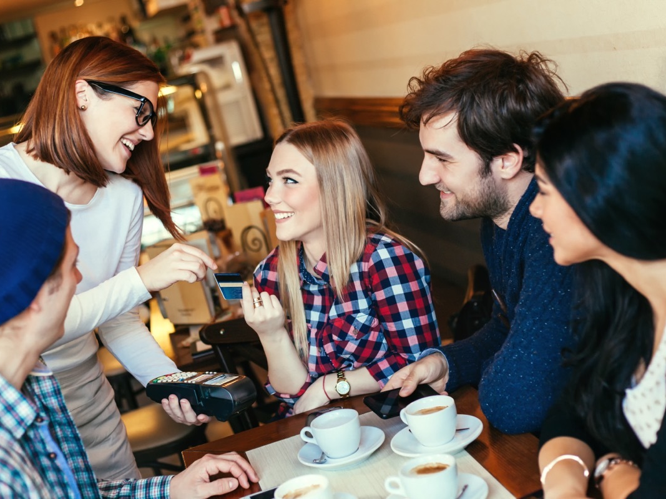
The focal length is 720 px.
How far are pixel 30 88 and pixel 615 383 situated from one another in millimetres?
10208

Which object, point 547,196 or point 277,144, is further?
point 277,144

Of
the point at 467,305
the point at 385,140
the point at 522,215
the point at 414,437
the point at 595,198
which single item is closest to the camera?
the point at 595,198

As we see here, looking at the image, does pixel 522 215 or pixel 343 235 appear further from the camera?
pixel 343 235

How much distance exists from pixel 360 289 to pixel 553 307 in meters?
0.70

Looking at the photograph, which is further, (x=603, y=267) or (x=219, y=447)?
(x=219, y=447)

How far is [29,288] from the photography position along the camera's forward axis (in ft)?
3.43

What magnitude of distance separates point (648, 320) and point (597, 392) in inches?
5.8

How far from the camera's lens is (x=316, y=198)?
6.76 ft

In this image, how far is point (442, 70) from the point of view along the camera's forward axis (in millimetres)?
1765

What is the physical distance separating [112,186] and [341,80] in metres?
3.00

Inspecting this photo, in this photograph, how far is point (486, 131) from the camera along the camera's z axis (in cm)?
167

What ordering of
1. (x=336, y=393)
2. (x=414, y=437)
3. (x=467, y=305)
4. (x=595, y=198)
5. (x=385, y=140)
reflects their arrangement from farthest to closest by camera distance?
(x=385, y=140), (x=467, y=305), (x=336, y=393), (x=414, y=437), (x=595, y=198)

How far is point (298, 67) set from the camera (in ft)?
20.2

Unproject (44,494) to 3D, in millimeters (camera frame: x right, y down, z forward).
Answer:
(-433, 367, 1062)

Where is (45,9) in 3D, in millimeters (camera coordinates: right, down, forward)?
(-3579, -2992, 8833)

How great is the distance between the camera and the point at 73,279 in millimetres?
1156

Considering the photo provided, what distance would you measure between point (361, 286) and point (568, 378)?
0.75 m

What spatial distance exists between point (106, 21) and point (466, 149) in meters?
8.92

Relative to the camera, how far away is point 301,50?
6.00 m

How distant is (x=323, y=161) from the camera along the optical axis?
2076 mm

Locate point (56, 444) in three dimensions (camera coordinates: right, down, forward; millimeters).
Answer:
(-450, 318, 1154)

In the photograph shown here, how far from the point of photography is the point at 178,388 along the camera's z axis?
1590 millimetres
